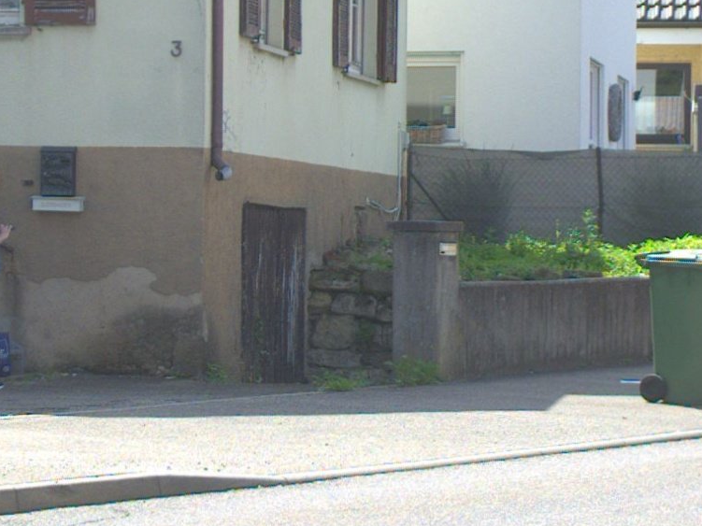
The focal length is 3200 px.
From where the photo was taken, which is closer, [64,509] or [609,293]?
[64,509]

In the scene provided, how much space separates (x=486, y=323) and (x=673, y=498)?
8325mm

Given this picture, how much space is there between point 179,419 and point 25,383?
9.88 feet

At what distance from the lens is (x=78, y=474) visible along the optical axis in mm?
15813

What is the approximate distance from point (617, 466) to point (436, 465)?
1.06 metres

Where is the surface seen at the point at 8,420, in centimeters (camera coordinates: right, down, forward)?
(-205, 94, 1912)

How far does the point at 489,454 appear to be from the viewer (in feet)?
60.9

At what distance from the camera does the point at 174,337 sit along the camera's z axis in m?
24.4

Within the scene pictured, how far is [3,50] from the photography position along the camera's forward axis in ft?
80.9

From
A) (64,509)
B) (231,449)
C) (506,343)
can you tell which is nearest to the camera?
(64,509)

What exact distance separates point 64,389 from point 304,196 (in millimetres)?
4447

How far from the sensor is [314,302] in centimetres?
2716

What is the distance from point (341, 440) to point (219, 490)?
10.6ft

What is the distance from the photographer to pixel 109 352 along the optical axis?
24.6 meters

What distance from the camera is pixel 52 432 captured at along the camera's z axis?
1853 cm

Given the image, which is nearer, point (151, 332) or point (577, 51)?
point (151, 332)

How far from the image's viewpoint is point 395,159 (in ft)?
102

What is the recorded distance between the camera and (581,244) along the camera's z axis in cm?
2998

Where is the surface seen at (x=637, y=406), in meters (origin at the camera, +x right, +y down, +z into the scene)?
(2.00, 0.99, 22.38)

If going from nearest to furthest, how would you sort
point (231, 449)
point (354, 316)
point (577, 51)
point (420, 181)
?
point (231, 449)
point (354, 316)
point (420, 181)
point (577, 51)

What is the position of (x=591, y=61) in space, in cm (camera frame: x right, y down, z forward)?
(267, -223, 3574)

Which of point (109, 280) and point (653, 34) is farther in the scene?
point (653, 34)

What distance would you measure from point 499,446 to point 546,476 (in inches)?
69.9
